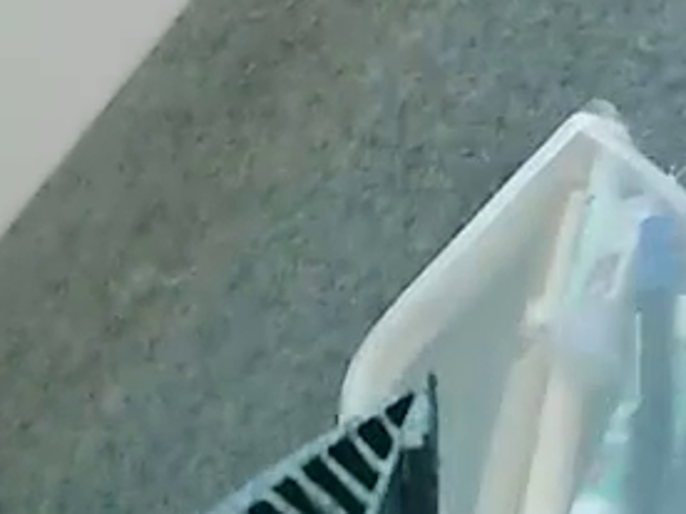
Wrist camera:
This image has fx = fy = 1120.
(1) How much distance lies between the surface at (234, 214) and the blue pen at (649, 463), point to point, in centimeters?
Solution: 20.6 cm.
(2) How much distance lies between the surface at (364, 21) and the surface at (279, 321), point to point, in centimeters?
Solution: 13.1 cm.
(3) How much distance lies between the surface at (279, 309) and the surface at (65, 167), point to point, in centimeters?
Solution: 15.3 cm.
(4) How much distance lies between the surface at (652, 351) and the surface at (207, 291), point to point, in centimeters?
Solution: 18.7 cm.
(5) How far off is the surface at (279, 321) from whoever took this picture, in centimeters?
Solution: 40.2 cm.
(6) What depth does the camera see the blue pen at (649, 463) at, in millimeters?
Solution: 289 mm.
